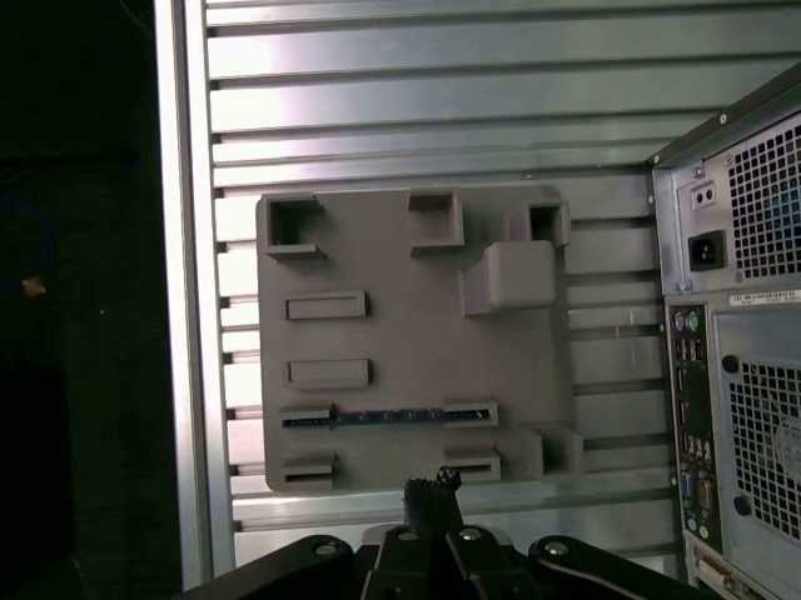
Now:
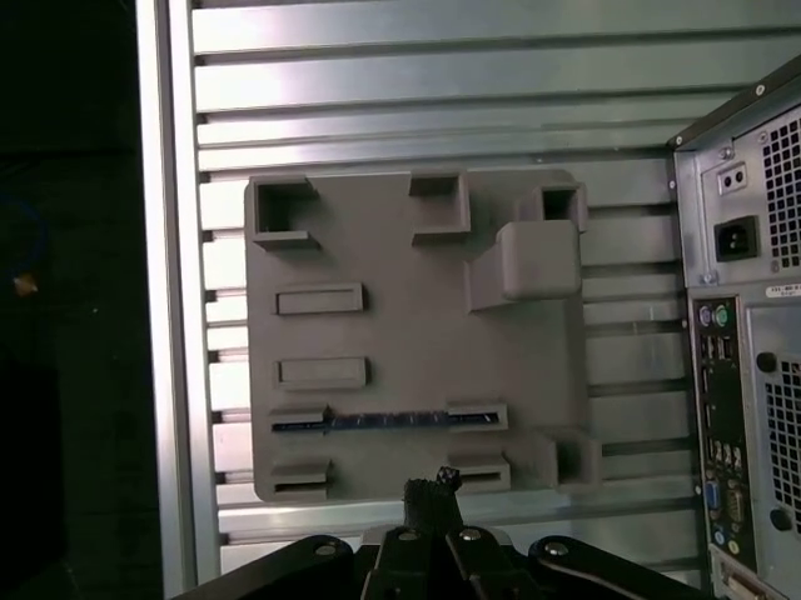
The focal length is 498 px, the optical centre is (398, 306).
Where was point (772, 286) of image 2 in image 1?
[734, 296]
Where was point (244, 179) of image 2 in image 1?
[256, 194]
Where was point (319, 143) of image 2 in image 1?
[326, 160]
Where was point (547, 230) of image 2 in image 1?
[527, 249]
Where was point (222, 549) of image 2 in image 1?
[236, 536]
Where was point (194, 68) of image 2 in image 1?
[209, 92]
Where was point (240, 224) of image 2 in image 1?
[253, 236]
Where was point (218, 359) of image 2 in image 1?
[232, 360]
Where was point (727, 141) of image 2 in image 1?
[699, 162]
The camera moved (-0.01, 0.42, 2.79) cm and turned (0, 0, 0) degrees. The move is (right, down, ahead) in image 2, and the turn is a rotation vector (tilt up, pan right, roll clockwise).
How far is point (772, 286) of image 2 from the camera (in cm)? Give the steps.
In image 1: (734, 296)
Lens distortion: small
Corrected for the turn = (734, 296) rotated by (0, 0, 0) degrees = (734, 296)
Disparity in x = 734 − 772 = -38 px
Pixels from centre = 734 − 398 = 336 px
Depth = (focal length × move right − pixels from centre × move ahead) ÷ disparity = (498 × (-0.01) − 336 × 2.79) ÷ (-38) = (-4.98 − 937.44) ÷ (-38) = -942.42 ÷ (-38) = 24.8 cm
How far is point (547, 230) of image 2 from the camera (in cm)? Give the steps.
In image 1: (527, 249)
Lens distortion: small
Corrected for the turn = (527, 249) rotated by (0, 0, 0) degrees = (527, 249)
Disparity in x = 527 − 547 = -20 px
Pixels from centre = 527 − 398 = 129 px
Depth = (focal length × move right − pixels from centre × move ahead) ÷ disparity = (498 × (-0.01) − 129 × 2.79) ÷ (-20) = (-4.98 − 359.91) ÷ (-20) = -364.89 ÷ (-20) = 18.2 cm
